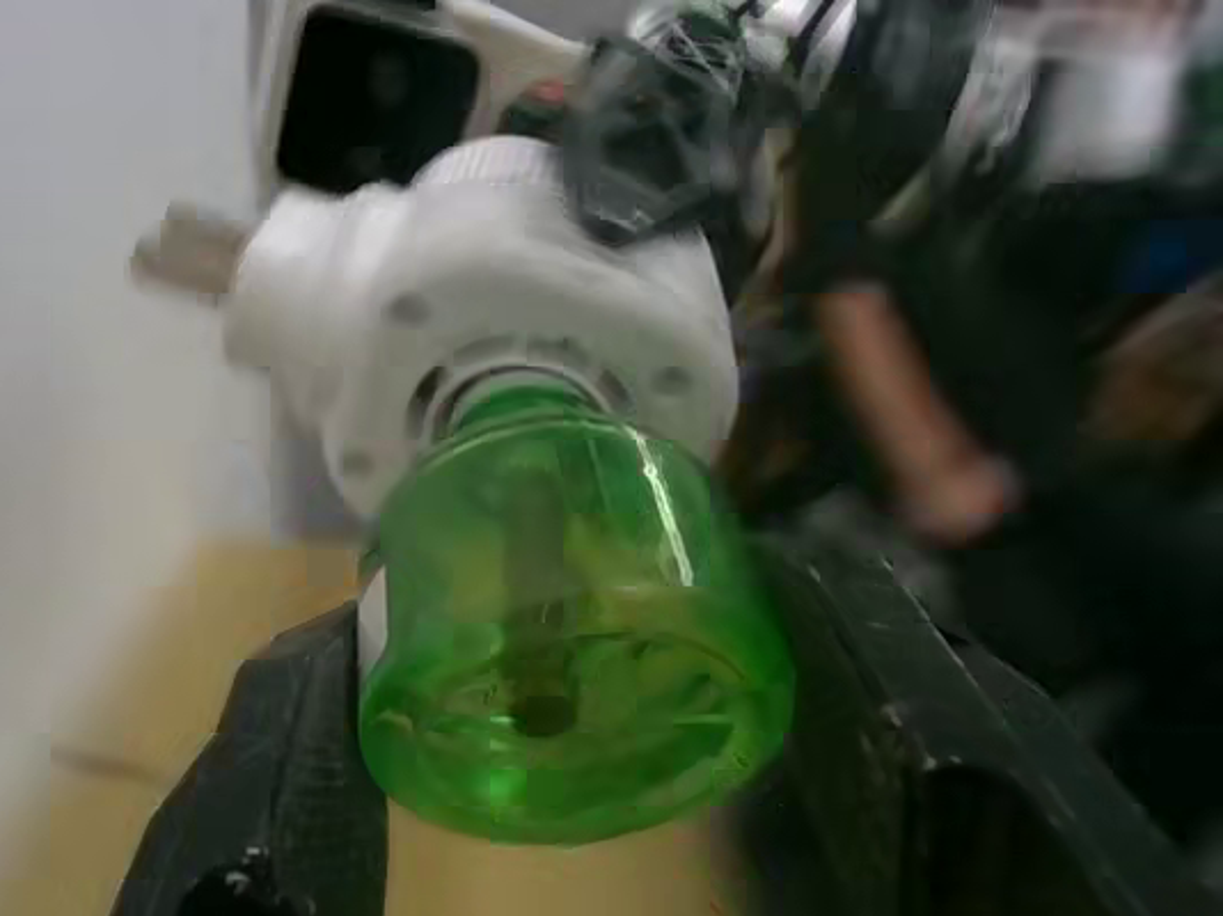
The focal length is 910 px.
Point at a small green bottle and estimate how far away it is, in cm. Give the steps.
Pixel: (573, 658)
Edges: (360, 614), (770, 614)
Size in pixels = 770 - 360 = 410 px
Actual size ≈ 3.8 cm
Distance = focal length * actual size / size in pixels = 910 * 3.8 / 410 = 8.4 cm
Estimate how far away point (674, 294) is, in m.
0.114
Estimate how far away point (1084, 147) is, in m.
0.302
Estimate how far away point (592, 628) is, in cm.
7.8
